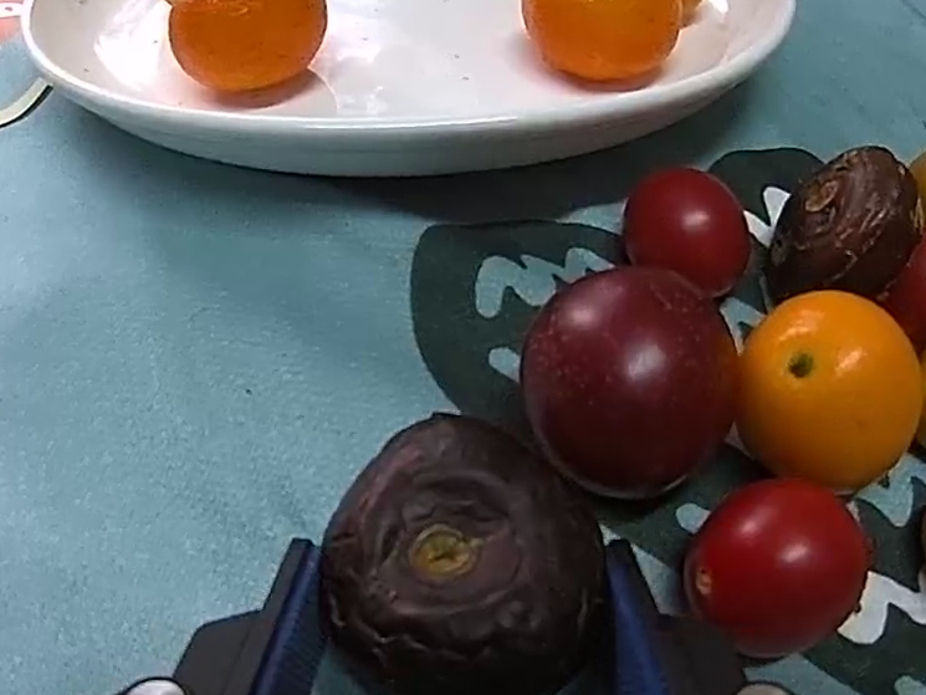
- Say whether the dark wrinkled passion fruit at (464, 582) appears up or down from the white oval plate at (408, 122) in the image.
= down
- Is the dark wrinkled passion fruit at (464, 582) too wide to go between the gripper's fingers at their full opening of 2.4 cm? Write 1 for yes and 0 for no.
= 1
